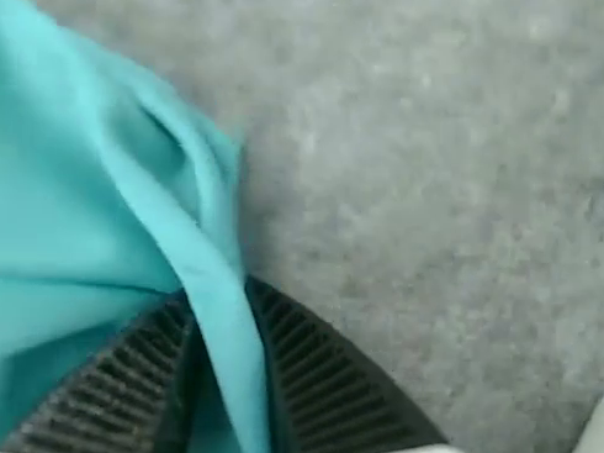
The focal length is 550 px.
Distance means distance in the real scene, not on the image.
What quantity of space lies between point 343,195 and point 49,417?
2.97 inches

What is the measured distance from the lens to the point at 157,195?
11.7 centimetres

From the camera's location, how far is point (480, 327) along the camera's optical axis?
13.2 cm

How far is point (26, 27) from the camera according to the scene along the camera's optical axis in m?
0.116

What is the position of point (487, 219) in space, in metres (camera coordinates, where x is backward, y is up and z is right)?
(-0.132, 0.002, 0.043)

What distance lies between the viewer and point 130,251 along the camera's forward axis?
124mm

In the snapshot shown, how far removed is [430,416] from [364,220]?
0.160ft

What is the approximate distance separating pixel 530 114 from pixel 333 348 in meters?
0.072

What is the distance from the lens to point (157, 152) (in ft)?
0.405

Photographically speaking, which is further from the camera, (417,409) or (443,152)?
(443,152)

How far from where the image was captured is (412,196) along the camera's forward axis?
0.429ft

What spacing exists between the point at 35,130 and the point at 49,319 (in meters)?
0.042

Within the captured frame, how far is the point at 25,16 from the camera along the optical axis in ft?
0.380

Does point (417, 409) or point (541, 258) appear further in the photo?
point (541, 258)

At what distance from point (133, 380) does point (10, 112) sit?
67 millimetres

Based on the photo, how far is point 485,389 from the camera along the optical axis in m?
0.133

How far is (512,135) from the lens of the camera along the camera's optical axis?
131mm

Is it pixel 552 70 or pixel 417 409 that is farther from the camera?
pixel 552 70

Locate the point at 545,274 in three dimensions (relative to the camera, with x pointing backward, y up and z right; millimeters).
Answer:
(-133, -11, 57)

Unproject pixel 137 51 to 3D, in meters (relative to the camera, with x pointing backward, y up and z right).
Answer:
(-0.128, 0.041, -0.038)
